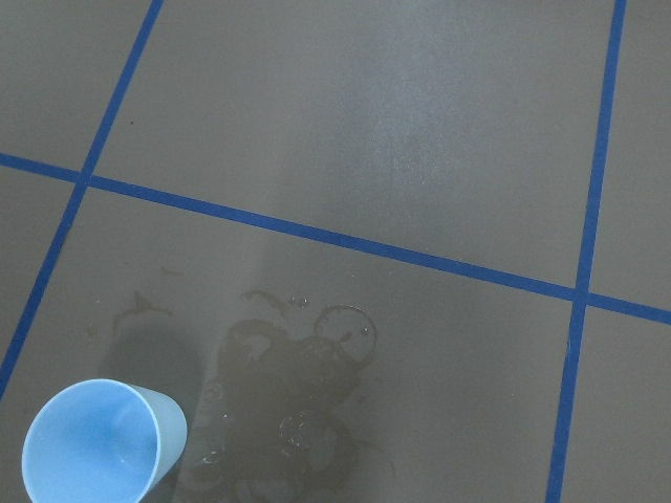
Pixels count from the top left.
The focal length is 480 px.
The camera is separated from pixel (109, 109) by 40.3 centimeters.
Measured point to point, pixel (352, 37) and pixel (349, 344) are 26.1 centimeters apart.
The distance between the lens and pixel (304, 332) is 35.9 centimeters.
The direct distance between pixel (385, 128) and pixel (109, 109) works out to 23.0 centimeters.
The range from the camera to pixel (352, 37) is 41.8 centimeters.
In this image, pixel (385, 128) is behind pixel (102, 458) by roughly 6.6 centimeters.
